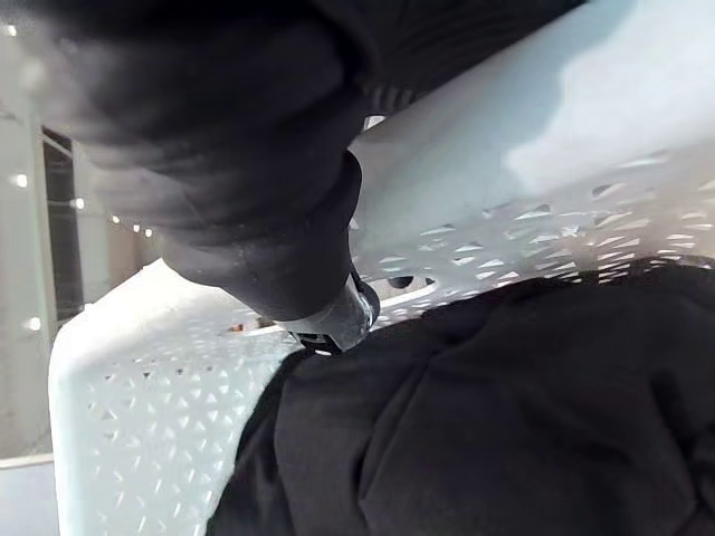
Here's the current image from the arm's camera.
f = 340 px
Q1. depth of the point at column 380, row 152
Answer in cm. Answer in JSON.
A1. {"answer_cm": 7.6}

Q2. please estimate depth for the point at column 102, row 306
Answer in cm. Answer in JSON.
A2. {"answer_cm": 12.8}

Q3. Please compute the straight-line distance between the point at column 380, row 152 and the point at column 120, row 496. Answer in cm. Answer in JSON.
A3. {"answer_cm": 18.9}

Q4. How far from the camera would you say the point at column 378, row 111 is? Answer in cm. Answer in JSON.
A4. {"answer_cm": 8.0}

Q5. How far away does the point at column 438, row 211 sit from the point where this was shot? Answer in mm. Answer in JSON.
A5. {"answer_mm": 76}

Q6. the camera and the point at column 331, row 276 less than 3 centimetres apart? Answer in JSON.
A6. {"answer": false}

